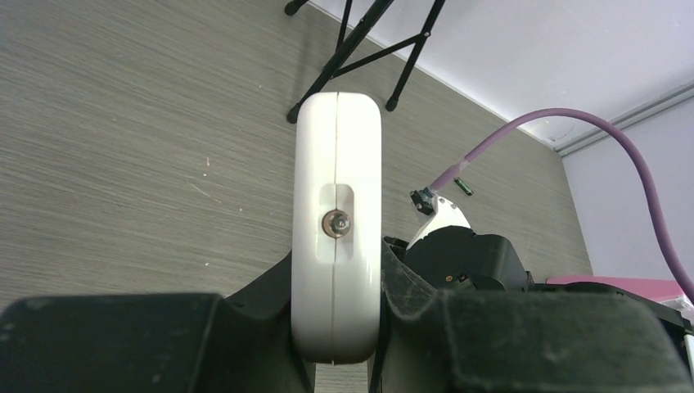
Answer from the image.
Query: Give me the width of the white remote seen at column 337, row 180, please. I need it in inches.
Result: 0.8
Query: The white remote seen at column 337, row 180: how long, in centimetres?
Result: 5.8
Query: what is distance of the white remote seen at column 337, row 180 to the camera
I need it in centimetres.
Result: 7.5
